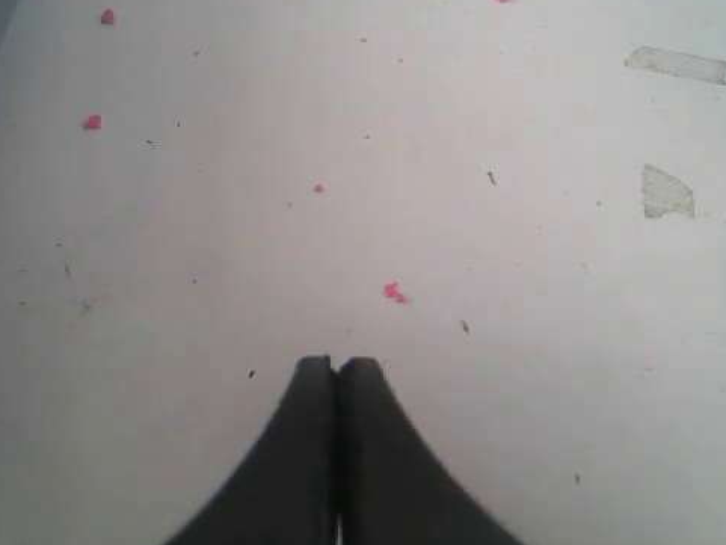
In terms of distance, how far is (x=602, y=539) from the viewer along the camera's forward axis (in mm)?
226

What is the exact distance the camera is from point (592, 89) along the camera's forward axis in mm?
352

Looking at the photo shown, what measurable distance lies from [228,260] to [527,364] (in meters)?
0.11

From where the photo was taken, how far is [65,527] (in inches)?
8.17

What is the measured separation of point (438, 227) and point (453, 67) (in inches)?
4.03

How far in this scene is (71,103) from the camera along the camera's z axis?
0.31m

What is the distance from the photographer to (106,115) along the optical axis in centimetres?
30.4

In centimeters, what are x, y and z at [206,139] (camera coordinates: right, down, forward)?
(-6.5, -5.5, 30.3)

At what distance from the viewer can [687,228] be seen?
30.6cm

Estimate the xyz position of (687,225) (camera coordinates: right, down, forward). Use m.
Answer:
(0.130, -0.019, 0.307)

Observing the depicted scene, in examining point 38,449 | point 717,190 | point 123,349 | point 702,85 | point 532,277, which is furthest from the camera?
point 702,85

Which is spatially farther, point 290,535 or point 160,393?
point 160,393

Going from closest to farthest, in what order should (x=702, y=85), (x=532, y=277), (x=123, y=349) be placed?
(x=123, y=349)
(x=532, y=277)
(x=702, y=85)

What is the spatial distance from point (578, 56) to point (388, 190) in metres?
0.14

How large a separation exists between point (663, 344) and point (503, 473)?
0.264 feet

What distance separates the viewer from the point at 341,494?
0.10 metres

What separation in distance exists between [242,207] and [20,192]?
83 mm

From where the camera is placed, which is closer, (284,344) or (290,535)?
(290,535)

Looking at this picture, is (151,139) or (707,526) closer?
(707,526)

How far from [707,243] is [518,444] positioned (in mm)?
125

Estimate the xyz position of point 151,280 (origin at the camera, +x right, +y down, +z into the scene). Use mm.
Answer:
(-74, 3, 259)

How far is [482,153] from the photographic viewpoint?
318mm

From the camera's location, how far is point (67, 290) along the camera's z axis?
25.2cm
